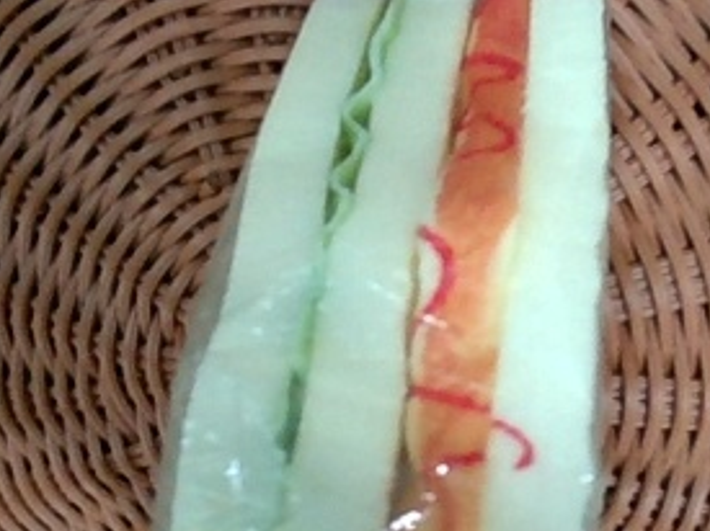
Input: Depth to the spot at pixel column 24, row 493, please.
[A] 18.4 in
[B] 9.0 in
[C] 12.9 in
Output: B
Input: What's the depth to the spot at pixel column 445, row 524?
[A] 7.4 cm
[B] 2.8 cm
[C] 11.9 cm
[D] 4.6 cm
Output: C
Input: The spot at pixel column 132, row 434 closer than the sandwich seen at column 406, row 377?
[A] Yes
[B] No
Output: B
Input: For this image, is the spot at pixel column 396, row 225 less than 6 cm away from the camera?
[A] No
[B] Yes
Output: A
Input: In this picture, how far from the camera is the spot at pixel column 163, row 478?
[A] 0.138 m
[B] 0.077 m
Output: A
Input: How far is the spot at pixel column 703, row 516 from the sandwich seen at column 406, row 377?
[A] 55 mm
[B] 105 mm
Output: B
